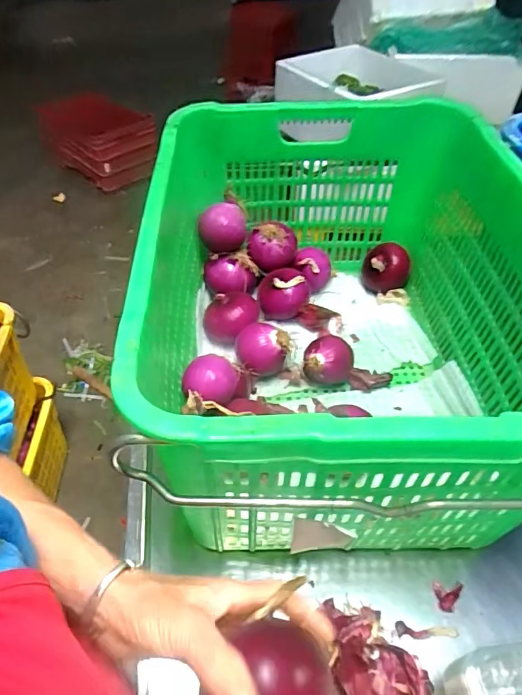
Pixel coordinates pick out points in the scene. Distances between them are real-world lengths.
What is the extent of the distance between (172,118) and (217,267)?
220 millimetres

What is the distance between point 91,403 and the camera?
1631 millimetres

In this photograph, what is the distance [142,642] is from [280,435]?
0.483 feet

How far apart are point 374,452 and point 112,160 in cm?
233.5

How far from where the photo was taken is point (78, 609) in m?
0.275

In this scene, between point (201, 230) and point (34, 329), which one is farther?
point (34, 329)

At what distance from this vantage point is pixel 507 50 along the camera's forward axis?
176.3cm

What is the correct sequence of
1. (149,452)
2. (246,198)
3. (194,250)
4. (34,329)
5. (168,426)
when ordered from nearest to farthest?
(168,426) < (149,452) < (194,250) < (246,198) < (34,329)

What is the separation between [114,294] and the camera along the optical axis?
1.986 m

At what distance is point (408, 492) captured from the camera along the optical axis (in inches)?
15.63

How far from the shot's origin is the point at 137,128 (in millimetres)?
2100

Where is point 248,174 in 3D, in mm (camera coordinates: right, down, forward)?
(-22, -264, 747)

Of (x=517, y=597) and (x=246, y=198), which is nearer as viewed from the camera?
(x=517, y=597)

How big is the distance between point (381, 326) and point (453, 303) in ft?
0.375

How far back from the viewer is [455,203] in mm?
712

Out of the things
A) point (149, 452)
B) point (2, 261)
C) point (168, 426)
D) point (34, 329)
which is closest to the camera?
point (168, 426)

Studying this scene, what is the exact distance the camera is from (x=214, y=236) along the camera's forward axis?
0.761 m

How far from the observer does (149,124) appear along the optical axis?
2085 millimetres

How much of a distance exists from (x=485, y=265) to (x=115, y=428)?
1325mm

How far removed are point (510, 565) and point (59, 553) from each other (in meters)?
0.491

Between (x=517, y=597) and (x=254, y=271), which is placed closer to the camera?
(x=517, y=597)

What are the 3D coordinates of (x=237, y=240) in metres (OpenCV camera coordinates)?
(-0.040, -0.169, 0.765)

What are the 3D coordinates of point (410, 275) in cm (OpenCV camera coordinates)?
(24.5, -11.7, 80.8)
